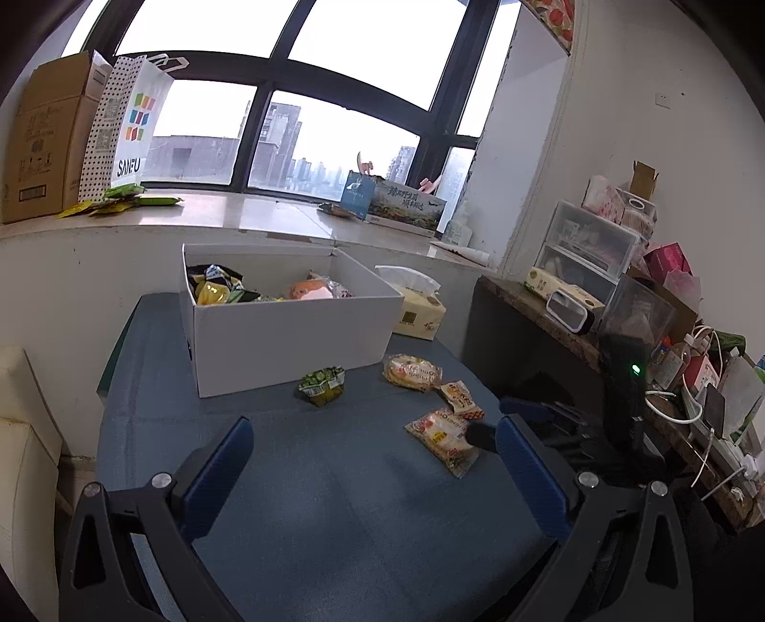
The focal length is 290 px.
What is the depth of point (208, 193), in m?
0.738
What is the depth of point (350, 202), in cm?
97.8
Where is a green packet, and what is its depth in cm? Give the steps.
Pixel: (325, 385)
Edges: (316, 371), (332, 400)
Span in pixels = √((332 - 316)² + (400 - 371)²) = 33 px
Physical span ≈ 4.1 cm
Depth = focal length × physical span / span in pixels = 290 × 4.1 / 33 = 36.0 cm
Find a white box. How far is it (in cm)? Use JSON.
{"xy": [243, 346], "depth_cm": 29.6}
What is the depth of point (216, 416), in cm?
28.2
